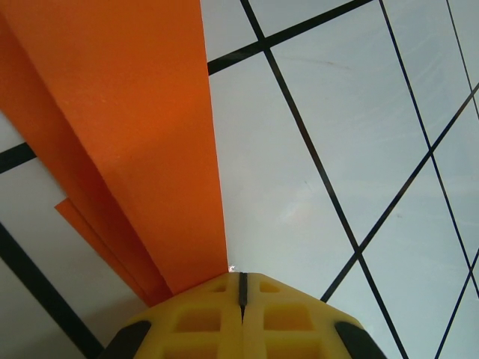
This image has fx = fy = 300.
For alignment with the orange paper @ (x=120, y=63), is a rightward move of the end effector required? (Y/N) N
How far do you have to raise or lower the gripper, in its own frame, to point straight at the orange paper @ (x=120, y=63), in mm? 66 mm up
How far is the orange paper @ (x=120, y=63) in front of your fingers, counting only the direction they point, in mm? roughly 6 mm
